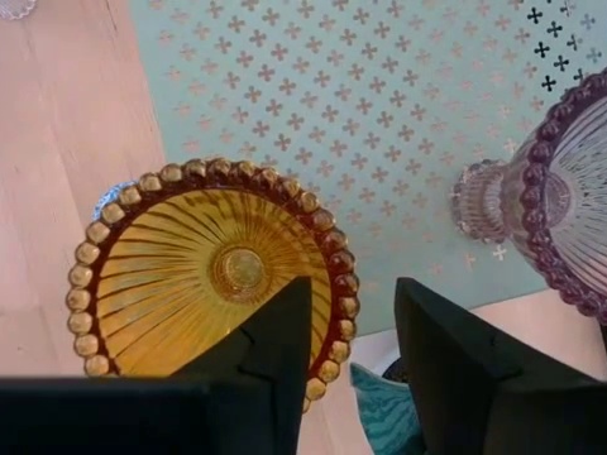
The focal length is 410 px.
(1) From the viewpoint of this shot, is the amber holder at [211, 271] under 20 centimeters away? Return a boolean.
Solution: true
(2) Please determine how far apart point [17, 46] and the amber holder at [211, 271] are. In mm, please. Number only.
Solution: 304
